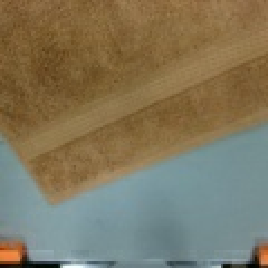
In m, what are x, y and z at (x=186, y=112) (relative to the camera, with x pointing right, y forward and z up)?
(0.039, 0.316, 0.030)

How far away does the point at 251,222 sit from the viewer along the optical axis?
1.214ft

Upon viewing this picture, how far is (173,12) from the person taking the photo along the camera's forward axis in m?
0.282

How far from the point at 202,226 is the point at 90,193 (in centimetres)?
12.8

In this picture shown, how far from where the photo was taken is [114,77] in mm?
303

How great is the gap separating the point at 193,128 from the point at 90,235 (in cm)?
16.9

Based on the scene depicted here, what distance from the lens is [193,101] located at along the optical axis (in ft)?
1.022

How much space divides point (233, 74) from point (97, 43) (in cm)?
12.2

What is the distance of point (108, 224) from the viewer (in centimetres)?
37.3

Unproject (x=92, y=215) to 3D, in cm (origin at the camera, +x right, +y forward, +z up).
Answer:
(-5.7, 36.9, -7.7)

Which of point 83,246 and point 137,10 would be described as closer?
point 137,10

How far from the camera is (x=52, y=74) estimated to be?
301 millimetres

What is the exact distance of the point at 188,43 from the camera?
0.291 meters

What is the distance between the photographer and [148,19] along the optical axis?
0.284 metres

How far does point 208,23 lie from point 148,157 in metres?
0.134
